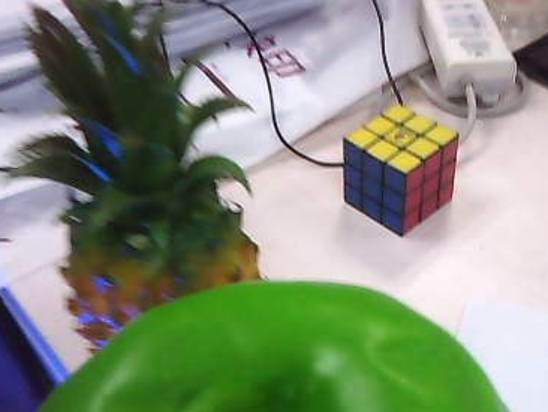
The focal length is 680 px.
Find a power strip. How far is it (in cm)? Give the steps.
Position in the image: (470, 53)
Edge pixels: (428, 43), (495, 22)
Span in the image = √((495 - 428)² + (43 - 22)²) = 70 px
Real span ≈ 6.2 cm
Distance from the camera = focal length · real span / span in the image = 680 · 6.2 / 70 = 60.2 cm
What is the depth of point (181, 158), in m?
0.302
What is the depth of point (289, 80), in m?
0.564
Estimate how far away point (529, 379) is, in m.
0.391
